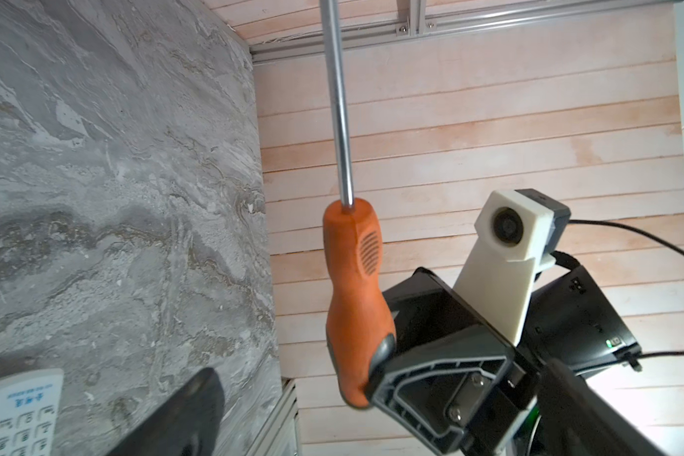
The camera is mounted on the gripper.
- To drag a cursor across this photo from the white remote control at column 7, row 448 to the screwdriver at column 361, row 328, which way would you move the mouse, right or left?
- right
- Looking from the camera, where would a wedge on the screwdriver at column 361, row 328 stop it from drifting sideways into the white remote control at column 7, row 448, right or left?
- left
- If the photo were flipped upside down, which of the white remote control at column 7, row 448 or the screwdriver at column 361, row 328 would end up nearer the top edge?
- the white remote control
- If this photo were turned upside down, which would then appear higher in it: the screwdriver at column 361, row 328 or the white remote control at column 7, row 448?
- the white remote control
